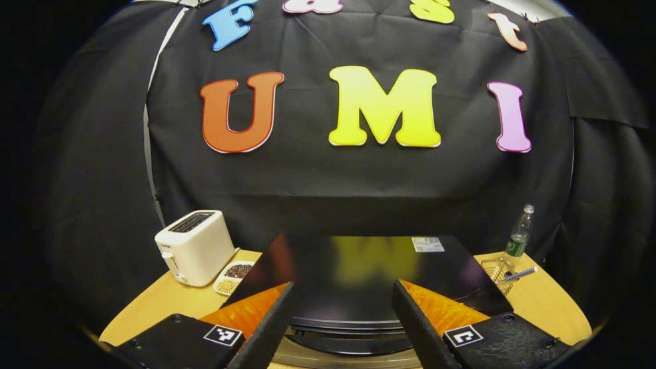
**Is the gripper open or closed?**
It is open.

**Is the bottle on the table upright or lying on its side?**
The bottle is standing upright.

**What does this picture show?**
A gripper faces a glossy black object on a wooden table with a white appliance and a bottle nearby, in front of a black cloth with colourful letters on it.

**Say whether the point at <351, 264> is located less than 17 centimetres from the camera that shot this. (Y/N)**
N.

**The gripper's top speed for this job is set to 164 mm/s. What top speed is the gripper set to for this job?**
The gripper's top speed is set to 164 mm/s.

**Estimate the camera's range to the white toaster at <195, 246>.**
42 centimetres.

